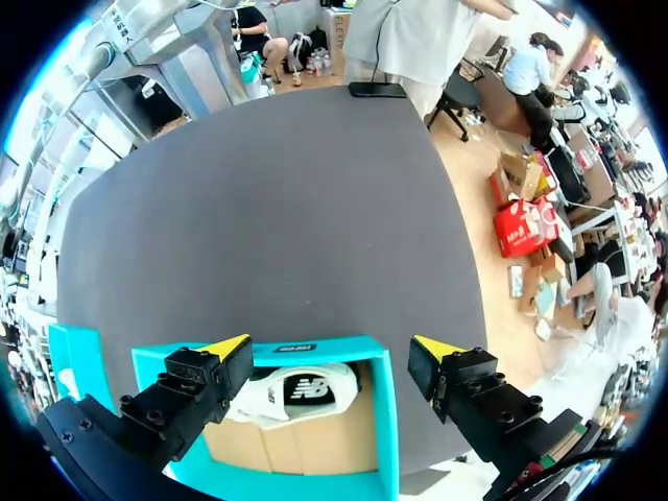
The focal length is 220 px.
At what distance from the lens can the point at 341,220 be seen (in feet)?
1.304

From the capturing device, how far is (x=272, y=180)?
42.5 cm

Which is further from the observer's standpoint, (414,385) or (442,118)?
(442,118)

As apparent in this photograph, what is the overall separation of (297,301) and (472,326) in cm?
32.7

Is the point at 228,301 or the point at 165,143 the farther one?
the point at 165,143

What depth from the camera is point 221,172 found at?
0.438 m

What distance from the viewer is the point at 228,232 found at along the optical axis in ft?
1.311

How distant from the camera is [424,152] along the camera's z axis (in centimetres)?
43.5

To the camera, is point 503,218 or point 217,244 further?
point 503,218

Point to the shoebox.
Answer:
[313, 350]

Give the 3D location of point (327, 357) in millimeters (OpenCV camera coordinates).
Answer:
(-5, 105, 212)

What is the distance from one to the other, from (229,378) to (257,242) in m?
0.337

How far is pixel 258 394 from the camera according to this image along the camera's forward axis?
230mm

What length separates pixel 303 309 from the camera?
1.182 ft

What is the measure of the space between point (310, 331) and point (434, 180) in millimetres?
389

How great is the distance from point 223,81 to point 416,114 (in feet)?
2.690

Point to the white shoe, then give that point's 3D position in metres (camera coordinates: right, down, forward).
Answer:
[297,395], at (-0.050, 0.204, 0.274)

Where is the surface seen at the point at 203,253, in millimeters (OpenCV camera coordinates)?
(-260, -5, 391)

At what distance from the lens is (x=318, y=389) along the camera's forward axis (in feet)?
0.911
